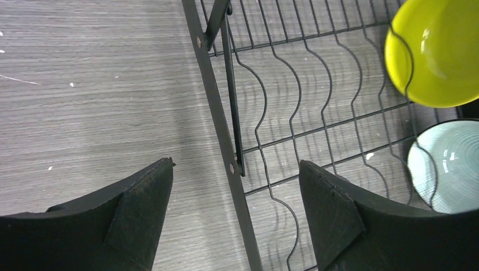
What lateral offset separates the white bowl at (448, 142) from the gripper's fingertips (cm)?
Right 23.9 cm.
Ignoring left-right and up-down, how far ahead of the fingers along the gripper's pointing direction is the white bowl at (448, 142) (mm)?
About 88 mm.
